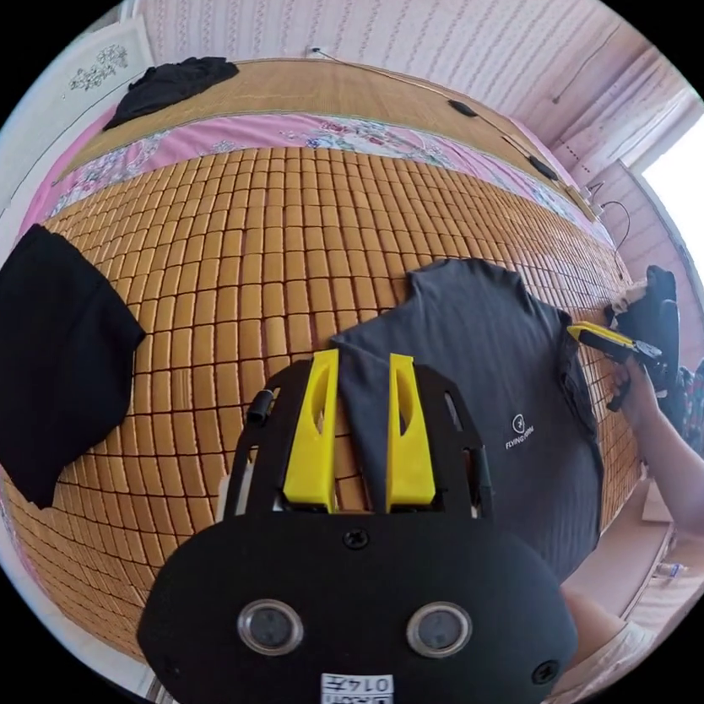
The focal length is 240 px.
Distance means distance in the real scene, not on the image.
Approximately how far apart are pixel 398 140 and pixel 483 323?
0.533 m

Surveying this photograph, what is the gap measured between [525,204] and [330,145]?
1.949 ft

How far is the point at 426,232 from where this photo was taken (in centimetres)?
35.3

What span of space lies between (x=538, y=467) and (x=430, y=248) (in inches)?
15.60

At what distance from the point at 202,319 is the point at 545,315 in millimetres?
557

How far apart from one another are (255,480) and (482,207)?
62.5 cm

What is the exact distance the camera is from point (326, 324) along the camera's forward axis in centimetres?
26.7

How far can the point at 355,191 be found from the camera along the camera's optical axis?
34.6cm

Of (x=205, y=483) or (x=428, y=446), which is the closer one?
(x=428, y=446)

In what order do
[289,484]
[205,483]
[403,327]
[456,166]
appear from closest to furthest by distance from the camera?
[289,484]
[205,483]
[403,327]
[456,166]

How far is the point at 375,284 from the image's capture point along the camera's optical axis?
298 millimetres

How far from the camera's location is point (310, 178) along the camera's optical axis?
0.337 meters

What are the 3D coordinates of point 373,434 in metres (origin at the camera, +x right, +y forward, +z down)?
(0.022, 0.243, 0.087)

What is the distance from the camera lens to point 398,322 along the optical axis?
283 mm

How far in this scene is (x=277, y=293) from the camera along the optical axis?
265 mm

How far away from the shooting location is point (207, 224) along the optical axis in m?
0.274

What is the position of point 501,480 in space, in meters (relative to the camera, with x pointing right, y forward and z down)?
(0.206, 0.261, 0.180)

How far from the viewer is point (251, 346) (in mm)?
243

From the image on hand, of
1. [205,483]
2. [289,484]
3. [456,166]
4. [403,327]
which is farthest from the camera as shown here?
[456,166]

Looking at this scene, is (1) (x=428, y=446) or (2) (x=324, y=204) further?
(2) (x=324, y=204)

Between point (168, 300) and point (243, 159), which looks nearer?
point (168, 300)

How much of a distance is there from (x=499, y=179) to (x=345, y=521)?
0.877m

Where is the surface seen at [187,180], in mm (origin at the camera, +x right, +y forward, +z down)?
(-294, 293, -299)
